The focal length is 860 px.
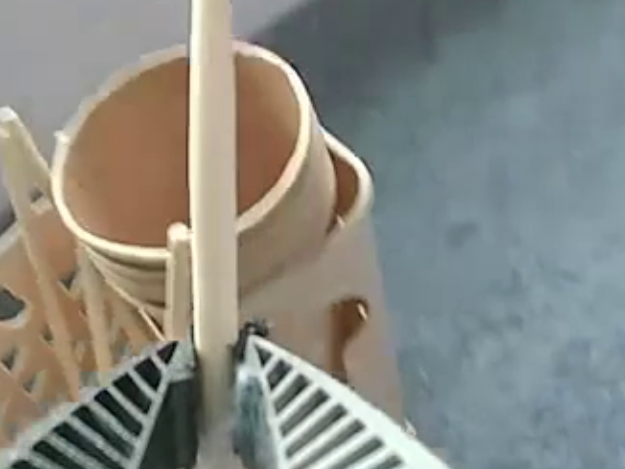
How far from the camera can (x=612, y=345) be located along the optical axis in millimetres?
376

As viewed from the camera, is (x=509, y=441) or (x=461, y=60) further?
(x=461, y=60)

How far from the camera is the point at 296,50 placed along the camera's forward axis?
21.29 inches

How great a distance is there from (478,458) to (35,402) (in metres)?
0.17

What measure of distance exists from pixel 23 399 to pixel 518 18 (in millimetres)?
360

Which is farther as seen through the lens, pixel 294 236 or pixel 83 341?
pixel 83 341

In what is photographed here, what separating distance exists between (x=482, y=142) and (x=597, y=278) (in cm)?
10.0

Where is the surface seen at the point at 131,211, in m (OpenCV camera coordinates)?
(-0.057, -0.007, 0.271)

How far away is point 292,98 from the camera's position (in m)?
0.24

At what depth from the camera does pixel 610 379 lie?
1.203 feet

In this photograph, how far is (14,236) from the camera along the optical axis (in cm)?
26.9

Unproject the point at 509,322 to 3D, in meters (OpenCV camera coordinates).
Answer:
(0.086, 0.039, 0.391)

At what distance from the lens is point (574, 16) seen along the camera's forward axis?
50.9 centimetres

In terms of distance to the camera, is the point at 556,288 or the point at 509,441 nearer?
the point at 509,441

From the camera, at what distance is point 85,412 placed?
113mm

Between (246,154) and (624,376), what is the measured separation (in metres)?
0.19

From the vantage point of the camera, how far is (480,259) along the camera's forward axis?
41.6 centimetres
